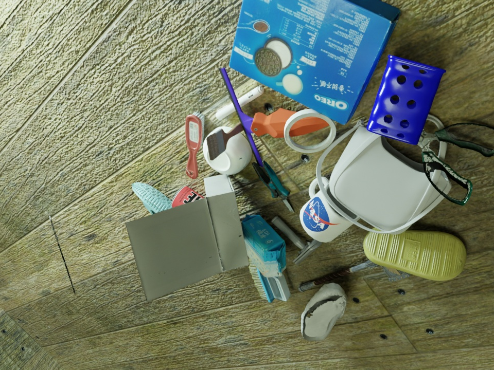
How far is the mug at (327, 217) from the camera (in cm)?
94.0
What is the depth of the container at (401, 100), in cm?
71.5
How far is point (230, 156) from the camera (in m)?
0.972
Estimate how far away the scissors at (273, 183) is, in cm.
100.4
